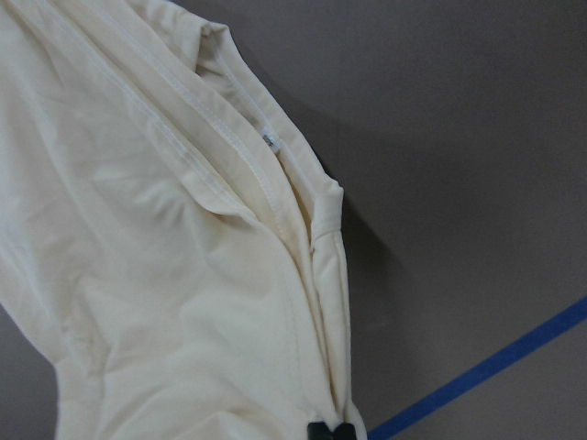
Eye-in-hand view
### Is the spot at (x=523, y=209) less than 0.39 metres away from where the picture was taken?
yes

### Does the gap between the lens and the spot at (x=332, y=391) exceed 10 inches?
no

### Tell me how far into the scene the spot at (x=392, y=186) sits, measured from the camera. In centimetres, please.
Around 24.9 centimetres.

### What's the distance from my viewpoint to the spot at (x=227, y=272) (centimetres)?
The depth is 25.5 centimetres.

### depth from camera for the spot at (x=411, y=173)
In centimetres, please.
24.5 centimetres from the camera.

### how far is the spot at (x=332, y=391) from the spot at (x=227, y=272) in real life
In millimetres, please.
Around 114 millimetres.

